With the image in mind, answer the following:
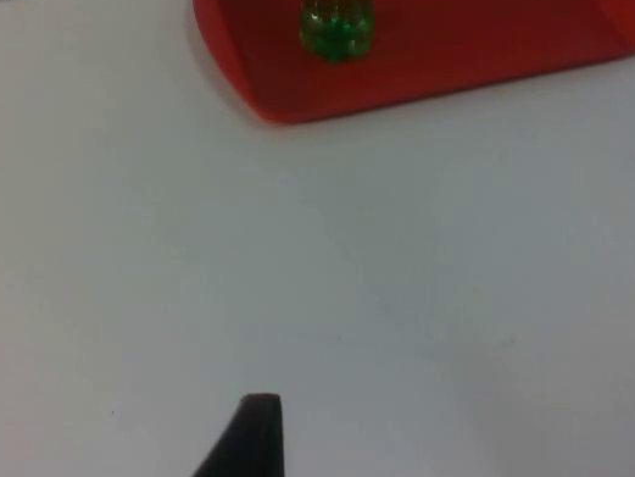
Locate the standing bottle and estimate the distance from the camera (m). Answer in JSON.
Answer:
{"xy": [334, 6], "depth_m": 0.590}

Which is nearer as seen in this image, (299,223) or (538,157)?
(299,223)

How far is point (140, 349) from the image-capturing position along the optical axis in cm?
45.6

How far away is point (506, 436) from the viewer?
0.420 m

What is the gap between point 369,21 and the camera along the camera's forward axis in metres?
0.620

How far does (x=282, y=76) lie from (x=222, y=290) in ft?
0.696

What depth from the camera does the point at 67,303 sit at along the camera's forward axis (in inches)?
18.83

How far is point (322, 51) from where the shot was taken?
61.8 centimetres

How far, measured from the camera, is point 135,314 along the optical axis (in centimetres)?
47.2

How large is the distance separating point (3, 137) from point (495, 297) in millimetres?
386

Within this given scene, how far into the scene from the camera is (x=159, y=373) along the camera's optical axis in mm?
445

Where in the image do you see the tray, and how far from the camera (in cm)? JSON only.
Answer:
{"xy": [480, 43], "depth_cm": 63.8}

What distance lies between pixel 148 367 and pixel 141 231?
10.8cm

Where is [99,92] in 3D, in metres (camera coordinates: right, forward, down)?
(-0.178, 0.610, -0.120)

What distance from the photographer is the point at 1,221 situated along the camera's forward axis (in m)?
0.522

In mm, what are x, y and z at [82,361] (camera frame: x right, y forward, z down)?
(-142, 451, 74)

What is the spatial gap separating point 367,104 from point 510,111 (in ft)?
0.366

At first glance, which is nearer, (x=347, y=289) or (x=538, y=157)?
(x=347, y=289)

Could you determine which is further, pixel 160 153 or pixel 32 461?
pixel 160 153
